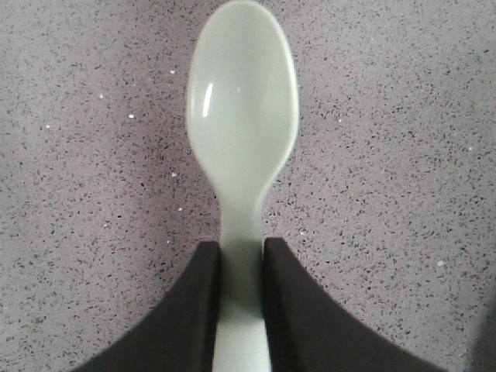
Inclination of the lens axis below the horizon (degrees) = 82
